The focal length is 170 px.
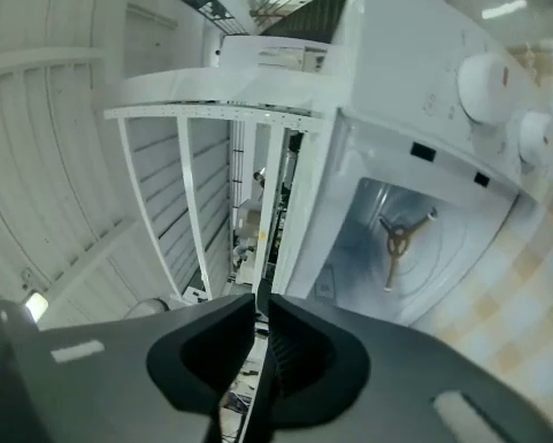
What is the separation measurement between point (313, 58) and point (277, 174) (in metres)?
2.656

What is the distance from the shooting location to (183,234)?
158.4 centimetres

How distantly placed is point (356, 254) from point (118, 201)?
2441 mm

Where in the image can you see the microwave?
(421, 69)

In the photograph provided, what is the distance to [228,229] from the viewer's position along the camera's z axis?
168.2 centimetres

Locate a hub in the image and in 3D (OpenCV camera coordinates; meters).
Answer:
[396,241], at (0.236, 0.041, 0.308)

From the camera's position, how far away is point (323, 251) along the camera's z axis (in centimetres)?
17.4

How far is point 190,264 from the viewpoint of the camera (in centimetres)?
185.9

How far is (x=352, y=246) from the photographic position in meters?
0.473

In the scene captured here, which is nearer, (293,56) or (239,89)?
(239,89)

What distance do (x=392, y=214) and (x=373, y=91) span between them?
33.8 cm

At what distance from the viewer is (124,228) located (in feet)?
5.491

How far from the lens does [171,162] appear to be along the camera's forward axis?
116.9 centimetres

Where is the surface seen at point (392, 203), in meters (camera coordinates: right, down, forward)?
(0.255, -0.038, 0.343)

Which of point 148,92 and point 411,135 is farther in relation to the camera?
point 148,92

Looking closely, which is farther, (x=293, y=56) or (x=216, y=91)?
(x=293, y=56)

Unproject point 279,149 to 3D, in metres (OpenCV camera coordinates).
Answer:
(0.015, -0.282, 0.642)

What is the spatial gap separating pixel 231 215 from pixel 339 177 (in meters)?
1.580

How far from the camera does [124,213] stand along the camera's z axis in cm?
174.9
